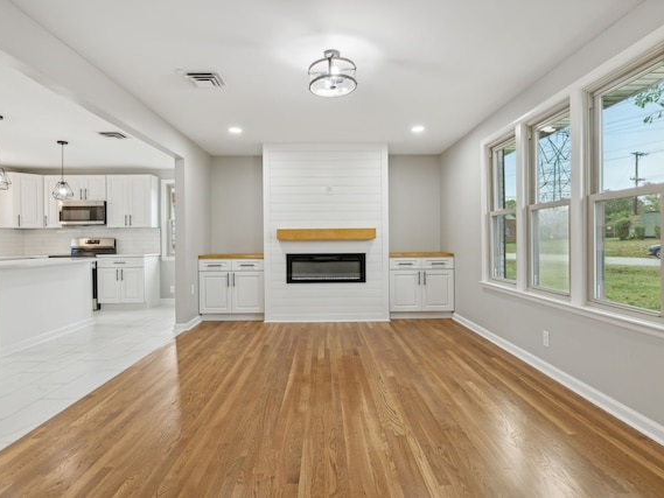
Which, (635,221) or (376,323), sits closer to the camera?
(635,221)

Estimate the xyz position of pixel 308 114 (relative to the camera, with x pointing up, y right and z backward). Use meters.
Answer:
(1.49, -0.26, -4.19)

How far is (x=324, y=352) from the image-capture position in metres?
3.88

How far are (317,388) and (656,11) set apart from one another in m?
3.19

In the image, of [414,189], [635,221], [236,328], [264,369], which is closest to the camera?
[635,221]

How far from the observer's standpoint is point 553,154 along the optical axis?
325 cm

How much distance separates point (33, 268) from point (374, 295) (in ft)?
13.7

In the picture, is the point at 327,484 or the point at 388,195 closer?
the point at 327,484

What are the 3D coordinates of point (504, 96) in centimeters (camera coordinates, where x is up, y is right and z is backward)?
(149, 168, -369)

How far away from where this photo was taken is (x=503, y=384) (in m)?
2.95

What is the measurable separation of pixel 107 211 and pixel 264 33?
18.5 feet

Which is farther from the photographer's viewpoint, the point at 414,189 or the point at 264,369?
the point at 414,189

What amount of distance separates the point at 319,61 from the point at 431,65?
93 centimetres

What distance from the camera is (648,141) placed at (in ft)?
7.60

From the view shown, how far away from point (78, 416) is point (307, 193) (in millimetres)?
3778

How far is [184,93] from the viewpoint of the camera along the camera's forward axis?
3.54m

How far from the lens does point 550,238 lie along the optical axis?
3.33 meters

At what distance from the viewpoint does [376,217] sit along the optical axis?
17.9ft

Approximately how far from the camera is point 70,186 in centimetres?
679

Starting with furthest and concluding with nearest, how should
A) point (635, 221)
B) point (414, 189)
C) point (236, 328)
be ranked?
point (414, 189), point (236, 328), point (635, 221)

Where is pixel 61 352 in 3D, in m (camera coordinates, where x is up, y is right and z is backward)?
(-1.09, -2.83, -3.93)

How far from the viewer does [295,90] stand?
3.49 metres

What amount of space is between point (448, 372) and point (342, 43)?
2742 millimetres
